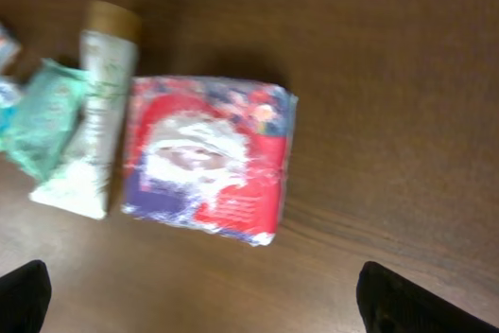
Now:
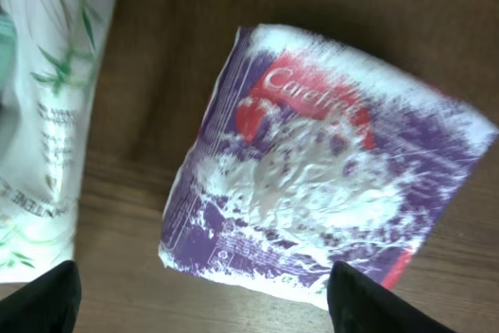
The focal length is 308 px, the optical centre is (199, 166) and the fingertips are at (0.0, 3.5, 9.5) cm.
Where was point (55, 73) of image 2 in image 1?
[95, 92]
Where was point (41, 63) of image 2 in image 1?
[90, 88]
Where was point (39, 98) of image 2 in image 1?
[87, 104]
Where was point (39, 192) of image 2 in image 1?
[83, 151]
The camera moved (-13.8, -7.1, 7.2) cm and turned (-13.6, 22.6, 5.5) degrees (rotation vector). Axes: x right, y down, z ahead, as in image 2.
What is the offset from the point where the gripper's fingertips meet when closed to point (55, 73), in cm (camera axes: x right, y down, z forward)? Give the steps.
In image 1: (95, 92)
Lens distortion: small
Without the rotation = (95, 92) rotated by (13.6, -22.6, -5.5) degrees = (-109, -5)
Disparity in x = -109 - 55 = -164 px
Pixels from centre = -109 - 199 = -308 px
Depth = (focal length × move right - pixels from centre × move ahead) / disparity = (308 × (-13.8) - (-308) × 7.2) / (-164) = (-4250.4 - (-2217.6)) / (-164) = -2032.8 / (-164) = 12.4 cm
Right of the camera = (x - centre x) × depth / focal length = (55 - 199) × 12.4 / 308 = -5.8 cm
Down from the camera = (y - centre y) × depth / focal length = (73 - 166) × 12.4 / 308 = -3.7 cm
From the fingertips = (right, down, depth) - fingertips = (-5.8, -3.7, 12.4) - (0.0, 3.5, 9.5) = (-5.8, -7.2, 2.9) cm
Is that point where the fingertips would close? no
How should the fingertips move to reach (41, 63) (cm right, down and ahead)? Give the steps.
In image 1: (90, 88)
Lens distortion: small
Without the rotation = (90, 88) rotated by (13.6, -22.6, -5.5) degrees = (-120, -12)
Disparity in x = -120 - 41 = -161 px
Pixels from centre = -120 - 199 = -319 px
Depth = (focal length × move right - pixels from centre × move ahead) / disparity = (308 × (-13.8) - (-319) × 7.2) / (-161) = (-4250.4 - (-2296.8)) / (-161) = -1953.6 / (-161) = 12.1 cm
Right of the camera = (x - centre x) × depth / focal length = (41 - 199) × 12.1 / 308 = -6.2 cm
Down from the camera = (y - centre y) × depth / focal length = (63 - 166) × 12.1 / 308 = -4.0 cm
From the fingertips = (right, down, depth) - fingertips = (-6.2, -4.0, 12.1) - (0.0, 3.5, 9.5) = (-6.2, -7.5, 2.6) cm
Is that point where the fingertips would close? no
